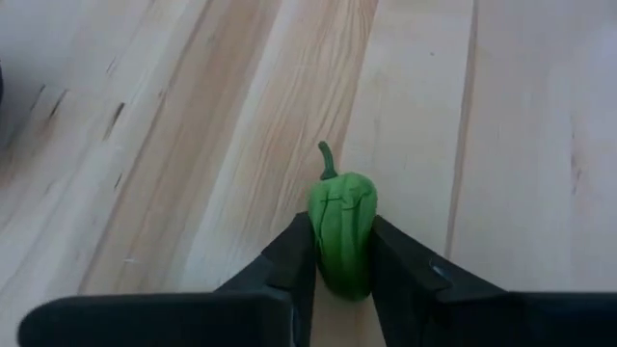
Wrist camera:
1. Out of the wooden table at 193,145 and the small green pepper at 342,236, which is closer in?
The small green pepper
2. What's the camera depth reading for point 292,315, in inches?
Roughly 2.0 in
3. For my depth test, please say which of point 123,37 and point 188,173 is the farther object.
Point 123,37
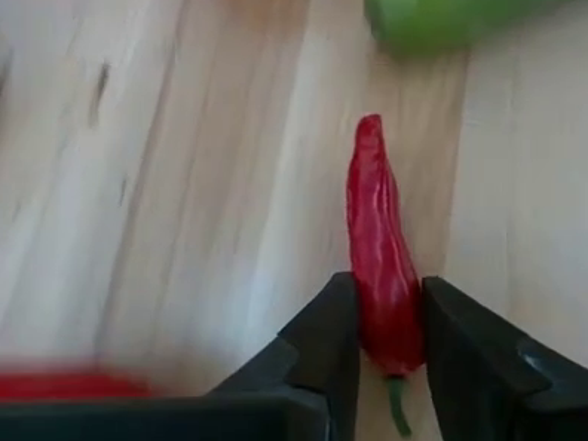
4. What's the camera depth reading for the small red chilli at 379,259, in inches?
Roughly 4.0 in
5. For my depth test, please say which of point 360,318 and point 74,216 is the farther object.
Point 74,216
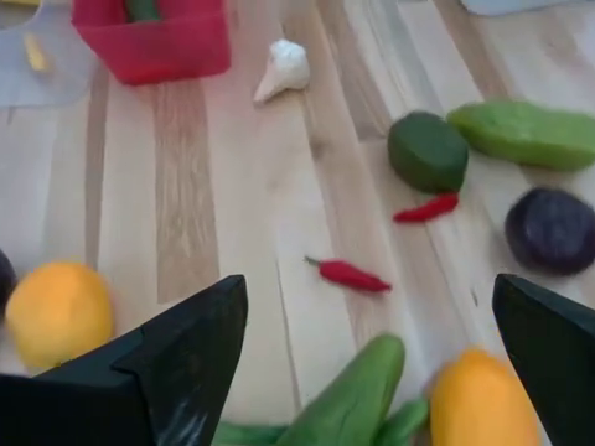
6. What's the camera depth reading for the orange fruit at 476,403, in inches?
Roughly 8.2 in
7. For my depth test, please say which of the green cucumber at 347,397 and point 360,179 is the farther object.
Point 360,179
